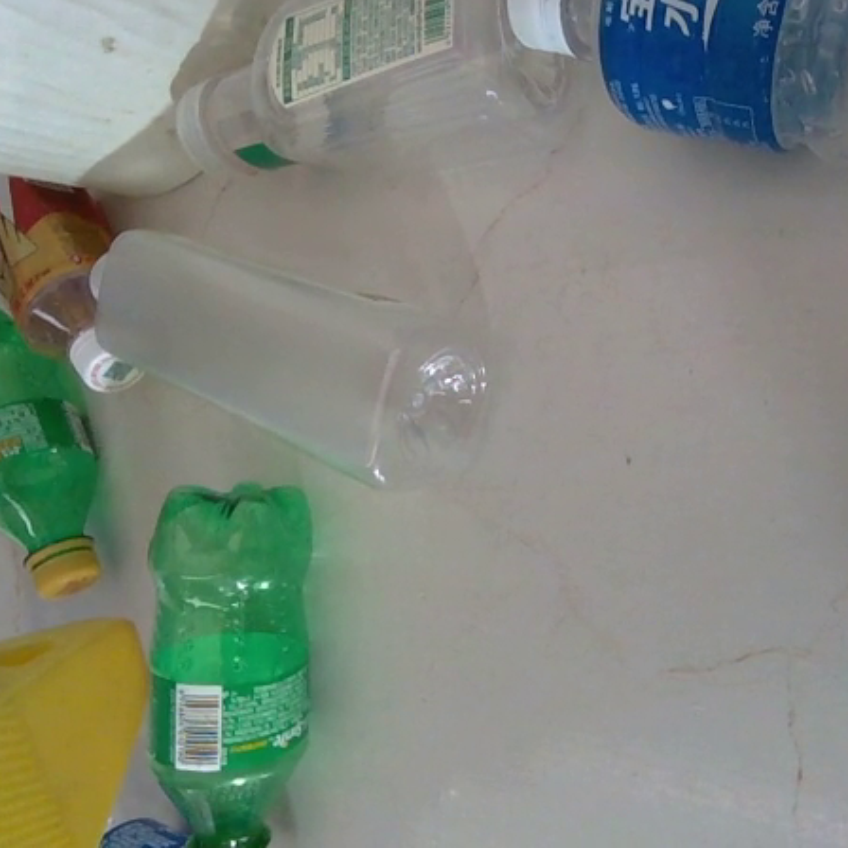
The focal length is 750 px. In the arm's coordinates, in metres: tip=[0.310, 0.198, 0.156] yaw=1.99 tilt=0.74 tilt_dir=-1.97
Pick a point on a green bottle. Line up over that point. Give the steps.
Green bottle: at (10, 402)
Going straight down, the gripper lands at: (775, 532)
Error right in the picture ≈ -0.367 m
Error up in the picture ≈ 0.042 m
Picture right, in the arm's axes = (cos(yaw), sin(yaw)) = (cos(1.99), sin(1.99)) = (-0.407, 0.913)
Picture up, in the arm's axes = (-sin(yaw), cos(yaw)) = (-0.913, -0.407)
Move = error right × picture right + error up × picture up = -0.367 × (-0.407, 0.913) + 0.042 × (-0.913, -0.407) = (0.111, -0.352) m
New position = tip + move = (0.310, 0.198) + (0.111, -0.352) = (0.421, -0.154) m
Length of the move = √(0.111² + (-0.352)²) = 0.369 m
Lined up before moving (within 0.02 m)? 0.369 ≥ 0.02, so no
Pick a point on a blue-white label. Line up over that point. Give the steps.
Blue-white label: at (691, 6)
Going straight down, the gripper lands at: (775, 532)
Error right in the picture ≈ -0.002 m
Error up in the picture ≈ 0.126 m
Picture right, in the arm's axes = (cos(yaw), sin(yaw)) = (cos(1.99), sin(1.99)) = (-0.407, 0.913)
Picture up, in the arm's axes = (-sin(yaw), cos(yaw)) = (-0.913, -0.407)
Move = error right × picture right + error up × picture up = -0.002 × (-0.407, 0.913) + 0.126 × (-0.913, -0.407) = (-0.114, -0.053) m
New position = tip + move = (0.310, 0.198) + (-0.114, -0.053) = (0.196, 0.145) m
Length of the move = √((-0.114)² + (-0.053)²) = 0.126 m
Lined up before moving (within 0.02 m)? 0.126 ≥ 0.02, so no
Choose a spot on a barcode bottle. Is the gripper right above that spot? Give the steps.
Barcode bottle: at (394, 63)
Going straight down, the gripper lands at: (775, 532)
Error right in the picture ≈ -0.094 m
Error up in the picture ≈ 0.138 m
Picture right, in the arm's axes = (cos(yaw), sin(yaw)) = (cos(1.99), sin(1.99)) = (-0.407, 0.913)
Picture up, in the arm's axes = (-sin(yaw), cos(yaw)) = (-0.913, -0.407)
Move = error right × picture right + error up × picture up = -0.094 × (-0.407, 0.913) + 0.138 × (-0.913, -0.407) = (-0.088, -0.142) m
New position = tip + move = (0.310, 0.198) + (-0.088, -0.142) = (0.222, 0.056) m
Length of the move = √((-0.088)² + (-0.142)²) = 0.167 m
Lined up (within 0.02 m)? 0.167 ≥ 0.02, so no
